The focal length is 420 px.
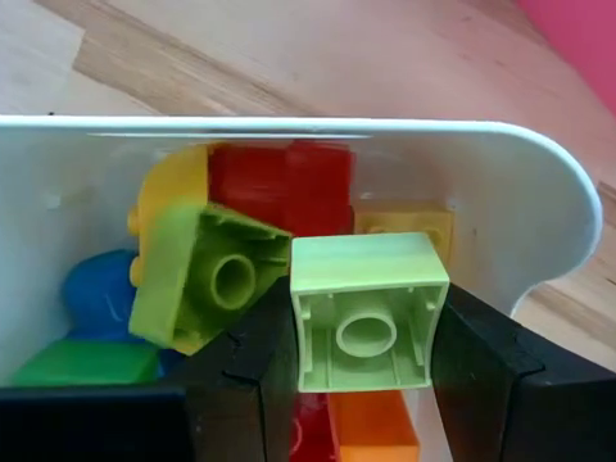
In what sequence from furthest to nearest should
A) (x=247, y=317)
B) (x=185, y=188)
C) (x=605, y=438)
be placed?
(x=185, y=188), (x=247, y=317), (x=605, y=438)

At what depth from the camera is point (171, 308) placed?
0.105 m

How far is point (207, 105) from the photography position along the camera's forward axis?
0.145m

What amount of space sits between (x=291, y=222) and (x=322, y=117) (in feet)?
0.158

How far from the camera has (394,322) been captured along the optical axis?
0.316 ft

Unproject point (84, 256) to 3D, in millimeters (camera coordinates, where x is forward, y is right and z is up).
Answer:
(150, -79, -9)

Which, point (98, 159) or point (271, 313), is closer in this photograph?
point (271, 313)

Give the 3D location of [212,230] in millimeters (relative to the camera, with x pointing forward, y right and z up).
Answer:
(108, -24, 0)

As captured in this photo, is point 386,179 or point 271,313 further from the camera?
point 386,179

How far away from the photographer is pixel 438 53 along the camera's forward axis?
0.140 meters

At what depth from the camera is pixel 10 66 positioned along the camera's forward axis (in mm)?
142

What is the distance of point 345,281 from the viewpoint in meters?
0.087

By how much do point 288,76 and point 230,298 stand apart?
0.078 meters

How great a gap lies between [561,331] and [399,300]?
11.5 centimetres

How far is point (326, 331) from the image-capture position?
0.096 metres

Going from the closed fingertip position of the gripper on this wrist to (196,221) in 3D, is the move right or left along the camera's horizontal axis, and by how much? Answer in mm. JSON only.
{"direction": "left", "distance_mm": 43}

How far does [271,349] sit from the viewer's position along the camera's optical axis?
0.069 m

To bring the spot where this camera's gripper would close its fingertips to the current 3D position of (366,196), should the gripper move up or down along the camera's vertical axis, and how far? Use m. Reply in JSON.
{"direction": "up", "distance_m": 0.030}

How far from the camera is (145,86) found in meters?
0.144

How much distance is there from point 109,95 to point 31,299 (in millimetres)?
71

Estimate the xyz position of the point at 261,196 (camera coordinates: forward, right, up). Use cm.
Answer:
(11.4, -1.3, 0.9)

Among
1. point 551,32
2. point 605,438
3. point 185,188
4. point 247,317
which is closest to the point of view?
point 605,438

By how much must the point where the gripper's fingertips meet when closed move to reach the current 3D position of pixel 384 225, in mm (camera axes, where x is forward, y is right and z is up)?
(20, 8, 20)

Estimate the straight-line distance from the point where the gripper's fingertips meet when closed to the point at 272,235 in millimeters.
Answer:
31

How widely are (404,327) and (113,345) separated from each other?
3.52 inches

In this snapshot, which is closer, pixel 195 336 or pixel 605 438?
pixel 605 438

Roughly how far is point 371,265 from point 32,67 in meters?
0.133
